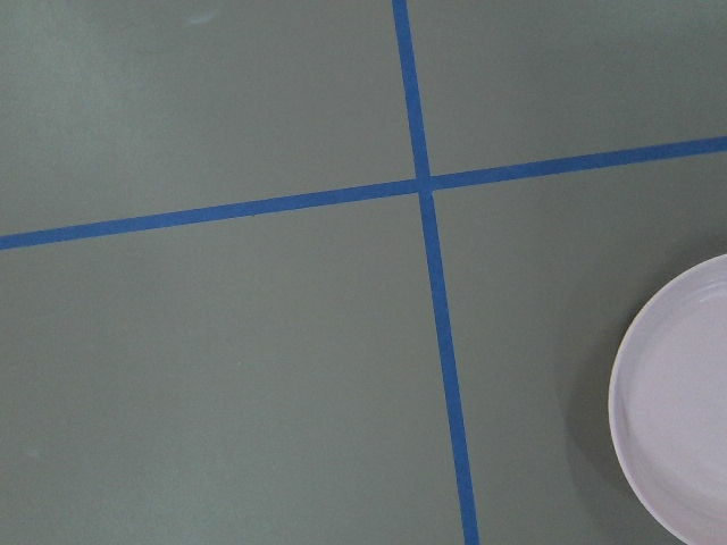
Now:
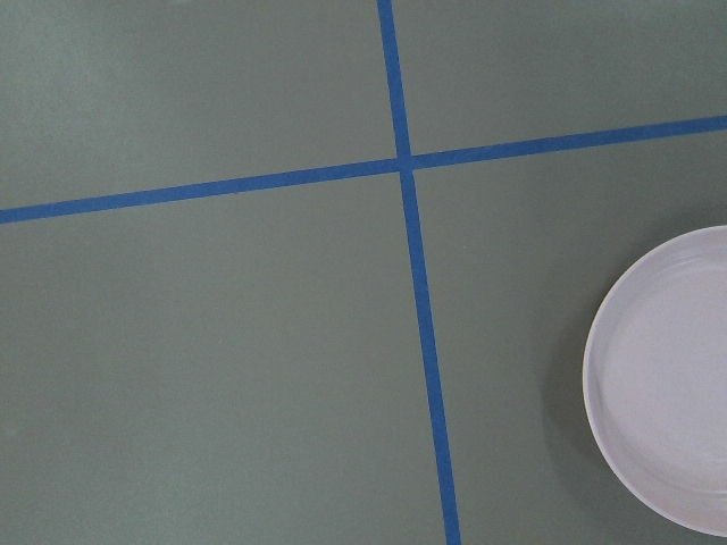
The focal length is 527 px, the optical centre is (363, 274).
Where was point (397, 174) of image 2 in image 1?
[415, 195]
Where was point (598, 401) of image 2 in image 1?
[623, 427]
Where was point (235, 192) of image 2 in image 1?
[253, 214]
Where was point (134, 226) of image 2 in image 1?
[152, 249]
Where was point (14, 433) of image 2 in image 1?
[37, 455]
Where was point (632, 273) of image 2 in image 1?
[659, 297]
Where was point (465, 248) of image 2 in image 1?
[486, 270]
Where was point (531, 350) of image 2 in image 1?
[554, 374]
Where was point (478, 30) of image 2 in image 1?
[499, 46]
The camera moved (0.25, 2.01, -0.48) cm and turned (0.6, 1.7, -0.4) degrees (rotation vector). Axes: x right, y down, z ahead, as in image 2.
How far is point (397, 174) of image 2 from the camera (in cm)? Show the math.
Same point in image 1: (415, 195)
Lens distortion: small
Corrected for the turn = (415, 195) rotated by (-0.6, -1.7, 0.4) degrees = (400, 201)
Shift in y = 201 - 174 = 27 px
Pixels from centre = 201 - 274 = -73 px
Depth = (focal length · move down - pixels from centre · move ahead) / shift = (527 · 2.01 - (-73) · (-0.48)) / 27 = (1059.27 - 35.04) / 27 = 1024.23 / 27 = 37.9 cm
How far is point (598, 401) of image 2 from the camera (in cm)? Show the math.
Same point in image 1: (623, 427)
Lens distortion: small
Corrected for the turn = (623, 427) rotated by (-0.6, -1.7, 0.4) degrees = (604, 433)
Shift in y = 433 - 401 = 32 px
Pixels from centre = 433 - 274 = 159 px
Depth = (focal length · move down - pixels from centre · move ahead) / shift = (527 · 2.01 - 159 · (-0.48)) / 32 = (1059.27 - (-76.32)) / 32 = 1135.59 / 32 = 35.5 cm
